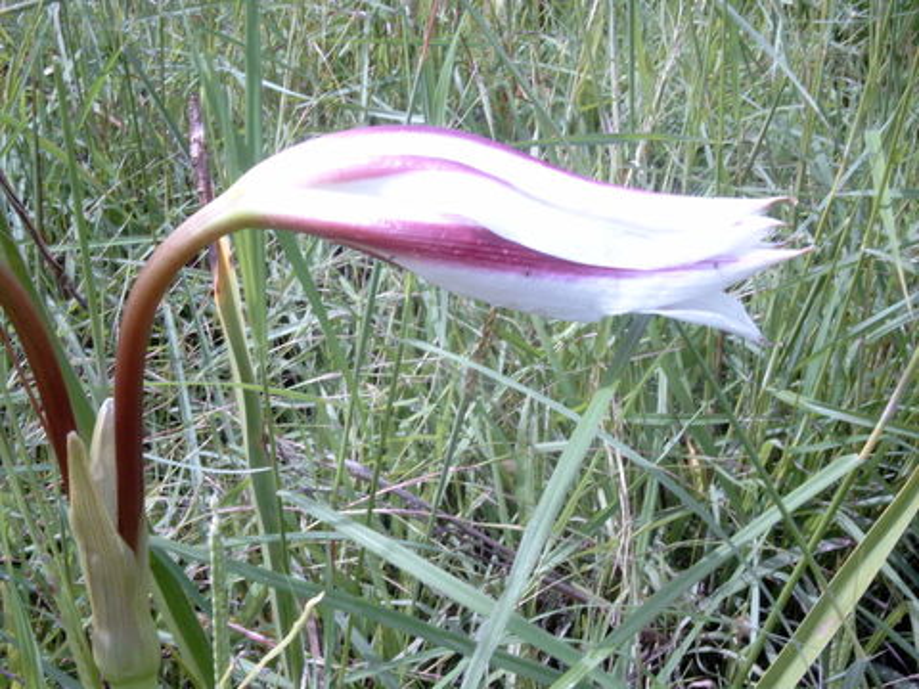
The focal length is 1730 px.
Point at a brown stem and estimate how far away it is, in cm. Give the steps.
Pixel: (138, 351)
Endpoints: (119, 531), (207, 205)
Span in the image = √((207 − 119)² + (531 − 205)²) = 338 px
True span ≈ 6.4 cm
Depth = focal length × true span ÷ span in the image = 1730 × 6.4 ÷ 338 = 32.8 cm
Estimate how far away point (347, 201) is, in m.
0.302
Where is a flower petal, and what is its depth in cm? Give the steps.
Pixel: (525, 196)
Endpoints: (257, 169), (759, 245)
Span in the image = √((759 − 257)² + (245 − 169)²) = 508 px
True span ≈ 8.8 cm
Depth = focal length × true span ÷ span in the image = 1730 × 8.8 ÷ 508 = 30.0 cm
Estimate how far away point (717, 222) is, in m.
0.293
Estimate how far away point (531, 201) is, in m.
0.301
